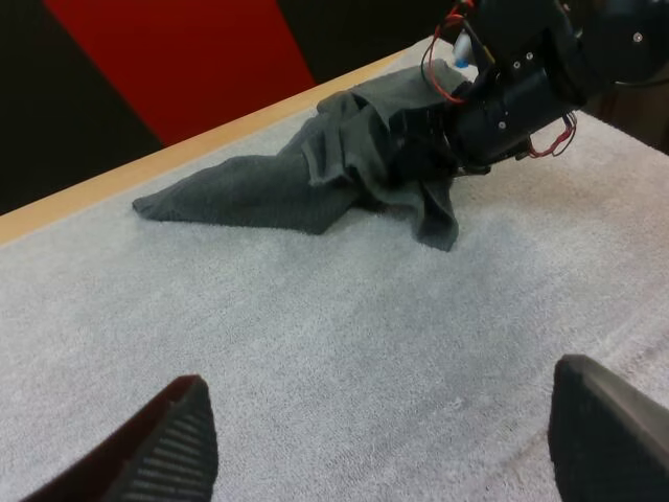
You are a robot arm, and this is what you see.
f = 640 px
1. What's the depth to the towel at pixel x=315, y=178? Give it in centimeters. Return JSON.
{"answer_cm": 57.1}
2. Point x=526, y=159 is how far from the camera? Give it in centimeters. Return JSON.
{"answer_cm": 66.0}
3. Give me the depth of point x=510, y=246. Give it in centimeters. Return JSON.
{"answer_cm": 56.9}
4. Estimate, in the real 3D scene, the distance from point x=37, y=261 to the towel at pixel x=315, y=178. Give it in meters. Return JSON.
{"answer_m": 0.252}
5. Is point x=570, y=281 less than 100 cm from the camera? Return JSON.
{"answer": true}
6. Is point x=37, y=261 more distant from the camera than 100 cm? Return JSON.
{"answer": false}
